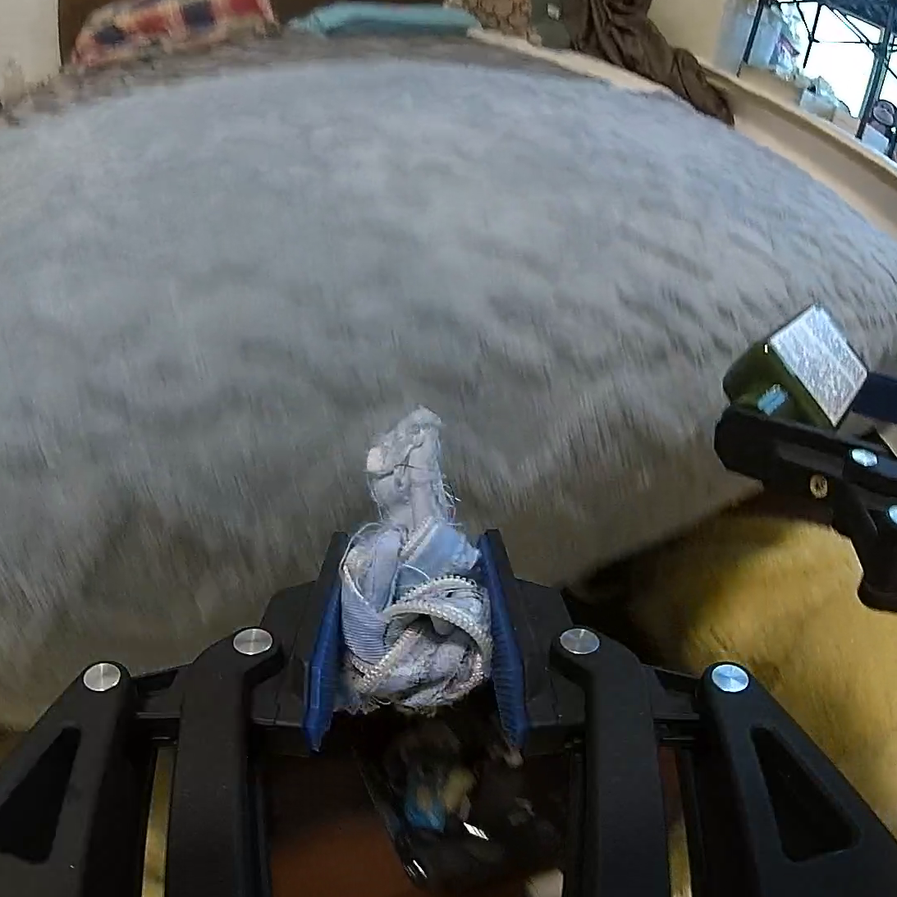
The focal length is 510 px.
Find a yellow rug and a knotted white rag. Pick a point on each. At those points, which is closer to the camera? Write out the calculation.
Yellow rug: at (761, 592), depth ≈ 35.9 cm
Knotted white rag: at (414, 607), depth ≈ 9.2 cm
Compare the depths: 9.2 < 35.9
Closer: knotted white rag
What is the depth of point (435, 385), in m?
0.18
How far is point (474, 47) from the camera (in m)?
1.13
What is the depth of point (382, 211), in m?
0.24
